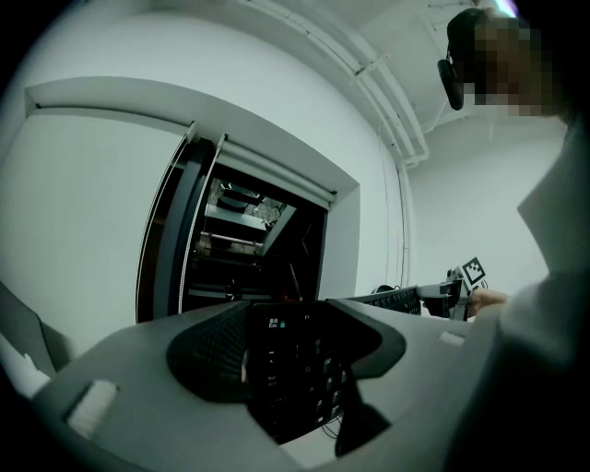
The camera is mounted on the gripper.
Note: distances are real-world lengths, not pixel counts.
From the spot at (334, 144) to the spot at (405, 143) it is 143.7 centimetres.
From the spot at (342, 111) to the spot at (389, 231) it is 104.5 centimetres.
From the spot at (362, 273) to the spot at (395, 175) it is 154.4 centimetres.
As far as I can tell, the spot at (393, 131) is 119.9 centimetres from the camera.
From the camera's viewpoint, the closer of the spot at (334, 144) and the spot at (405, 143) is the spot at (334, 144).
The distance between the lens and the spot at (362, 273) is 69.1 centimetres.
